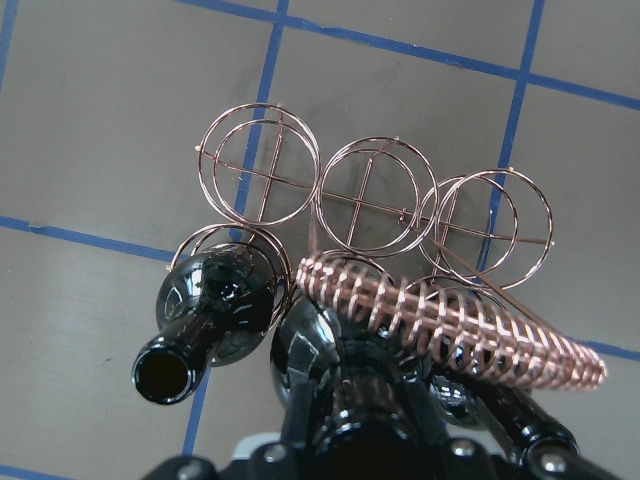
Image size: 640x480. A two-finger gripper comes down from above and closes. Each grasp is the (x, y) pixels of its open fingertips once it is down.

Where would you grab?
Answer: [[460, 165], [468, 195]]

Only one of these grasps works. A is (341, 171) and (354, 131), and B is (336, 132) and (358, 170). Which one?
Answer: B

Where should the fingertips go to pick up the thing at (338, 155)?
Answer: [[338, 137], [356, 165]]

